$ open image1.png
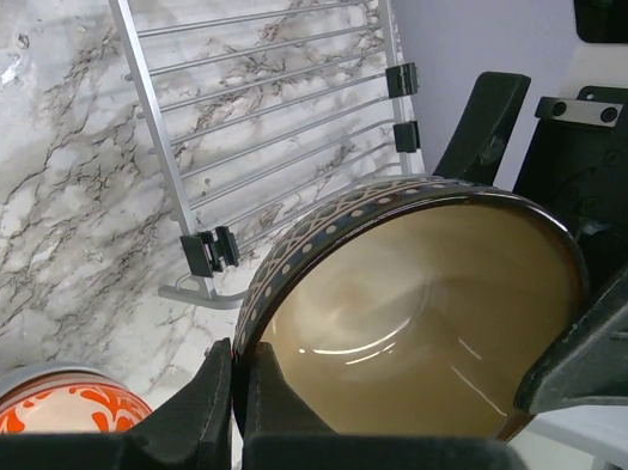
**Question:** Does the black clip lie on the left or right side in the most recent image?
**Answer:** Left

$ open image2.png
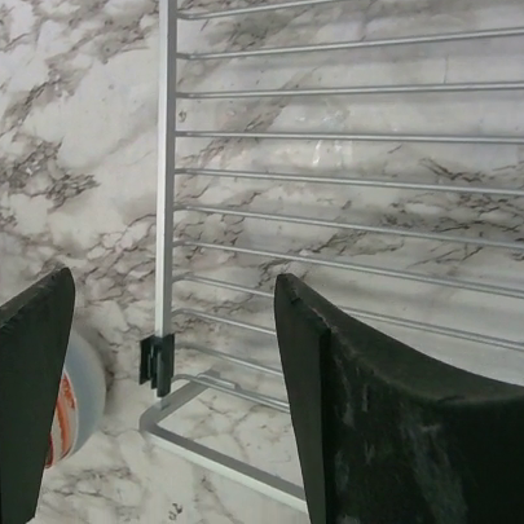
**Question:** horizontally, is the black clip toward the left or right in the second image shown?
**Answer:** Left

